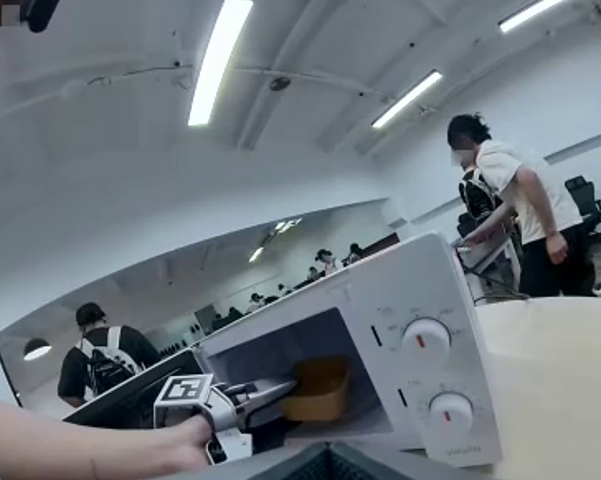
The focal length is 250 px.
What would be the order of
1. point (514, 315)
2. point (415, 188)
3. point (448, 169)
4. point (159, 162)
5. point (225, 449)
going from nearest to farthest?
point (225, 449), point (514, 315), point (159, 162), point (448, 169), point (415, 188)

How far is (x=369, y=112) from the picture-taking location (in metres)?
4.093

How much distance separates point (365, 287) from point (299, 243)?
192.01 inches

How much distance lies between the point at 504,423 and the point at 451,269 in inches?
9.17

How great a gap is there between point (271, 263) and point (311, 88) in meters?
3.029

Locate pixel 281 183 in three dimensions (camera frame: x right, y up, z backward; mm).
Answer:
(-286, 841, -3856)

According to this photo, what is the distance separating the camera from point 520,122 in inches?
116.32

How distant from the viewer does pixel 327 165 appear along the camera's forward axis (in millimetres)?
4479

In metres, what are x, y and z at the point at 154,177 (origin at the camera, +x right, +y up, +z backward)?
(-1.763, 0.824, -2.973)

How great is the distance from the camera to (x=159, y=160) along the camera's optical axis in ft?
10.090

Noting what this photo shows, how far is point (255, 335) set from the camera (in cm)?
30.9

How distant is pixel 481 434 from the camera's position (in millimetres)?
141

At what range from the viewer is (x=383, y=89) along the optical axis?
3.660 meters

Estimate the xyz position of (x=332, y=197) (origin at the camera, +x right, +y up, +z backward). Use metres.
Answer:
(0.527, 0.729, -4.270)

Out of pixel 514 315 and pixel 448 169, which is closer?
pixel 514 315

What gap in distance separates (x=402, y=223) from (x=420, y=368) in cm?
516.8

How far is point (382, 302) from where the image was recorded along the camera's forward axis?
0.625ft

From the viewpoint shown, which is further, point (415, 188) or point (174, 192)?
point (415, 188)

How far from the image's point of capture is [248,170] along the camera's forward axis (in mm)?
3656

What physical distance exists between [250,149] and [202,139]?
2.266ft

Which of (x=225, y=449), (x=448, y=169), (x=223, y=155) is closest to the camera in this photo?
(x=225, y=449)

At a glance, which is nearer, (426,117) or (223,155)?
(223,155)

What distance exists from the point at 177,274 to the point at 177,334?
98.9 centimetres
